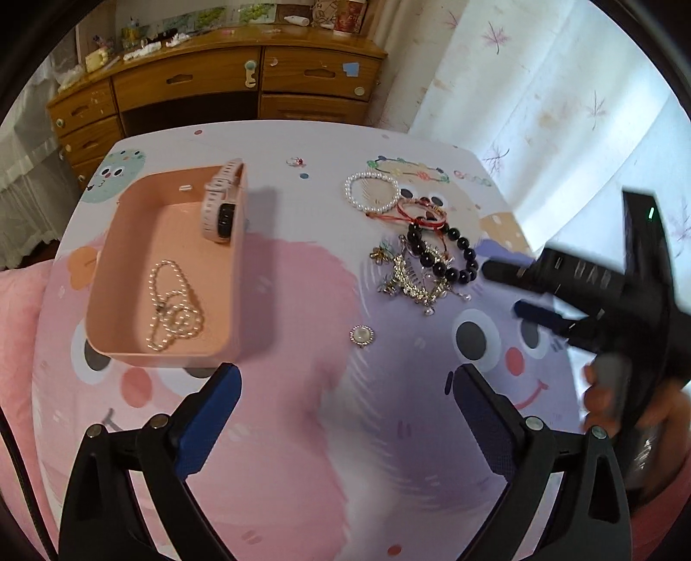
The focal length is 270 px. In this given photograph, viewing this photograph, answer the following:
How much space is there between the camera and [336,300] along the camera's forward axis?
0.23 meters

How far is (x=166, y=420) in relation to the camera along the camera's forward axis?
2.48 inches

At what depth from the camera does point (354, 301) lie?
234 mm

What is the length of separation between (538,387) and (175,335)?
1.232 feet

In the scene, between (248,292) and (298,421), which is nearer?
(298,421)

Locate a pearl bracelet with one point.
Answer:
(372, 192)

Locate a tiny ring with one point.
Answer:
(297, 162)

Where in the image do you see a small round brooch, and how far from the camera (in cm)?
(362, 335), 22.2 cm

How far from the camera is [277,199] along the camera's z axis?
267 millimetres

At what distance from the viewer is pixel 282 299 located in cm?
22.0

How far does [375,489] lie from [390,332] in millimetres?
136

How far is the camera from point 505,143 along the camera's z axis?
0.35m

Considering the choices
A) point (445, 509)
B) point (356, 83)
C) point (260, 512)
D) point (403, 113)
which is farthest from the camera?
point (356, 83)

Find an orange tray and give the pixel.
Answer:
(112, 242)

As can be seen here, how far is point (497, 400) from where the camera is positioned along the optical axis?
0.07m

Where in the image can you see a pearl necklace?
(173, 302)

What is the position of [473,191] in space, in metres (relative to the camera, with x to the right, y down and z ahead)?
(0.204, -0.158, 0.360)

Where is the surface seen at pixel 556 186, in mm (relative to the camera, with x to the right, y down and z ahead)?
(311, -155, 271)

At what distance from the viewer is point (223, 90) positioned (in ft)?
1.79

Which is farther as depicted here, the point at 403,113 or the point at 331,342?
the point at 403,113

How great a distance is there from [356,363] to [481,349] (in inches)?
5.21

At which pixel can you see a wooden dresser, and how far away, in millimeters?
(216, 82), 515 millimeters

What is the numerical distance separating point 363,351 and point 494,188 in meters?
0.38
